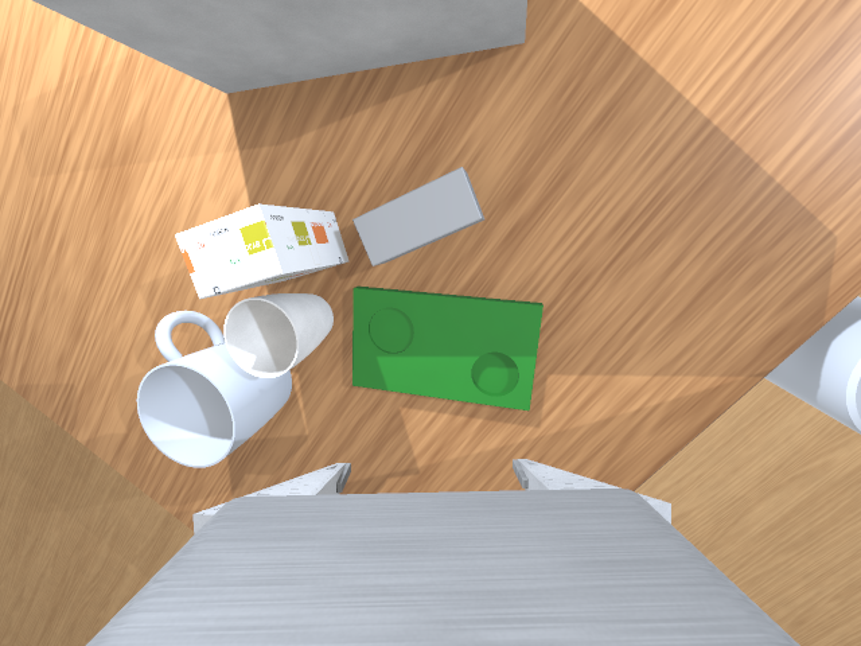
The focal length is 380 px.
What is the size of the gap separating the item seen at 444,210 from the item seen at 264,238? 2.5 cm
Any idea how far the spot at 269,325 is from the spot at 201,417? 10.8 cm
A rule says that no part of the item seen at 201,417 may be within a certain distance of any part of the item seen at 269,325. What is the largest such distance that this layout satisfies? 1.6 cm
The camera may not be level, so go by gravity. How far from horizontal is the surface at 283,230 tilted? 90 degrees
